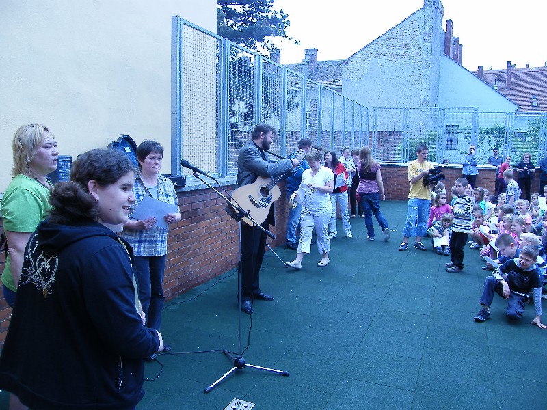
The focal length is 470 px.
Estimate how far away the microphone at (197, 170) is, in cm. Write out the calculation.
Edge pixels: (180, 161), (213, 178)
True size across the line of sight ≈ 30.3 cm
Size in pixels = sqrt((213 - 180)^2 + (178 - 161)^2) = 37 px
Depth = focal length * true size / size in pixels = 470 * 30.3 / 37 = 384.9 cm
